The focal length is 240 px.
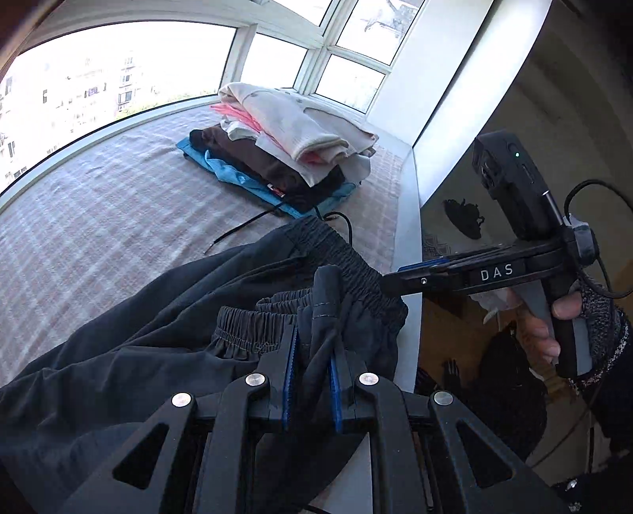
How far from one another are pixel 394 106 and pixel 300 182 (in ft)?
4.248

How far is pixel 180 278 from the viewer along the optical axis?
0.662 feet

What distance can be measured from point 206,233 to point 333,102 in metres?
1.358

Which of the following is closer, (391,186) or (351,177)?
(351,177)

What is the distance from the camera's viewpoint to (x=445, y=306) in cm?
111.0

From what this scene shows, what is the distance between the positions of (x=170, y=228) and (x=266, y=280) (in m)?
0.171

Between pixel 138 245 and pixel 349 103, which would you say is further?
pixel 349 103

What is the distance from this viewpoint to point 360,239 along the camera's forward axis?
391 millimetres

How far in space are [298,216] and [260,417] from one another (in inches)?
12.84

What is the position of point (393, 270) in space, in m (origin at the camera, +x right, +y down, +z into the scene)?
(0.127, 0.005, 0.368)

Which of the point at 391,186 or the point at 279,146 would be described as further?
the point at 391,186

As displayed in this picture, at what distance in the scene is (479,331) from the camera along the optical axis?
109.5 centimetres

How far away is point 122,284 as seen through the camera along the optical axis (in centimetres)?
21.1

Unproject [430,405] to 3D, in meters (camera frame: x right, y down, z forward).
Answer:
(0.037, 0.043, 0.061)

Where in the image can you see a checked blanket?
[99,206]

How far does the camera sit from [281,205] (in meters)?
0.363

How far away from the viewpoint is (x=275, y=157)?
34.4cm

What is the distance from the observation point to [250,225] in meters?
0.333
